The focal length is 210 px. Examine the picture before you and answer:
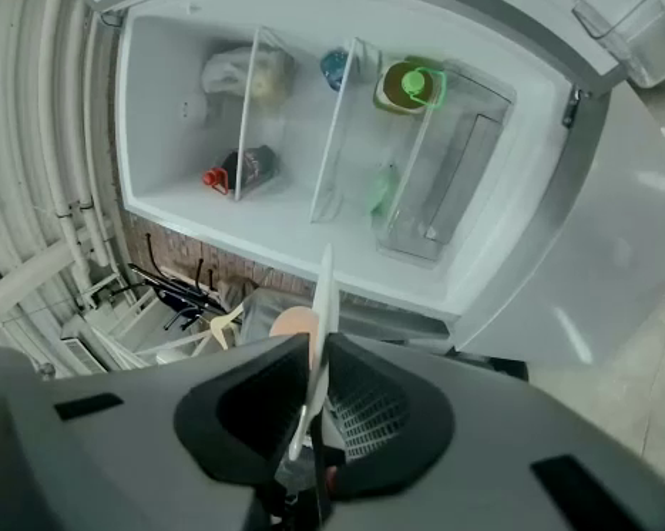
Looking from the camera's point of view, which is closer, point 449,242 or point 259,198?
point 449,242

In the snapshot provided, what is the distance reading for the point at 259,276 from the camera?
48.77 inches

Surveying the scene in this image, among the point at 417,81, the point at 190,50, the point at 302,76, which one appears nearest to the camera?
the point at 417,81

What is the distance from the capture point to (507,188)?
273mm

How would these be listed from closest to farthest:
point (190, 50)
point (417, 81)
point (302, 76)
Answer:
point (417, 81) → point (190, 50) → point (302, 76)

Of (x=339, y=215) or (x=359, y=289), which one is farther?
(x=339, y=215)

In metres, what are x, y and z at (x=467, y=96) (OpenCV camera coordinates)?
(0.238, -0.278, 0.267)

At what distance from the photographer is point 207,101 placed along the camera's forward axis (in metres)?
0.447

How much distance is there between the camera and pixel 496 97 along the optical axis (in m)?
0.256

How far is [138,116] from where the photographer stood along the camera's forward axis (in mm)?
294

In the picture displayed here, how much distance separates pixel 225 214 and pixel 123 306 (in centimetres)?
205.8

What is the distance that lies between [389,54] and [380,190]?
33.7 centimetres

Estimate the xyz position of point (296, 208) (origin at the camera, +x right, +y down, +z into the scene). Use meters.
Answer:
(-0.094, -0.150, 0.550)

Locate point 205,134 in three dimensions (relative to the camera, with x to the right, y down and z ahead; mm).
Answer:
(-382, -386, 513)

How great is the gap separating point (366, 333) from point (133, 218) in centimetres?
172.8

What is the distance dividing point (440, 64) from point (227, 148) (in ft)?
2.223

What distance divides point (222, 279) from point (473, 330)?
736mm

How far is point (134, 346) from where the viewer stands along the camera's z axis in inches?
38.87

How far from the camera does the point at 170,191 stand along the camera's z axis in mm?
448

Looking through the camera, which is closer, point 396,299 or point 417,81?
point 417,81

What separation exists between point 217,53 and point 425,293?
2.517ft

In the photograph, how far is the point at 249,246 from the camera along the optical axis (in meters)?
0.394

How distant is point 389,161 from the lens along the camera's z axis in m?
0.621
